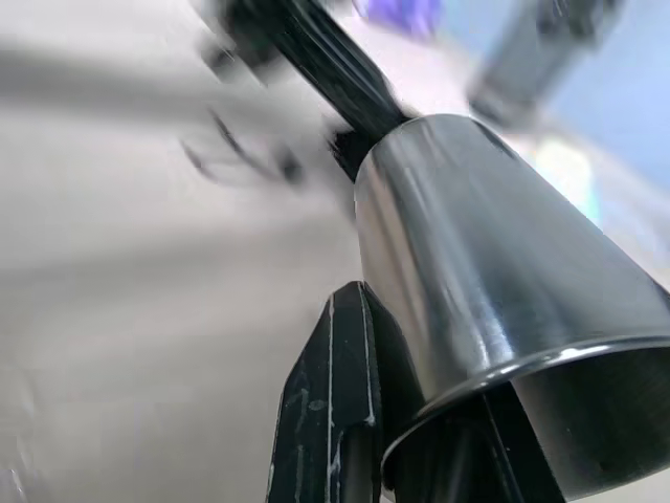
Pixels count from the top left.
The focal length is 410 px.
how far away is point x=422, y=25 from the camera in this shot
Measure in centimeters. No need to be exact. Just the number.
67
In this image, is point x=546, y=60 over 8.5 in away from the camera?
yes
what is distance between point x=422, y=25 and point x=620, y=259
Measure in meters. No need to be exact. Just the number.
0.71
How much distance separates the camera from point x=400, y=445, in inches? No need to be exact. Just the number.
3
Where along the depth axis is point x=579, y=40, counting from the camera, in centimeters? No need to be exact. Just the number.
44
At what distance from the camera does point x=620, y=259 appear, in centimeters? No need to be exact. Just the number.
7
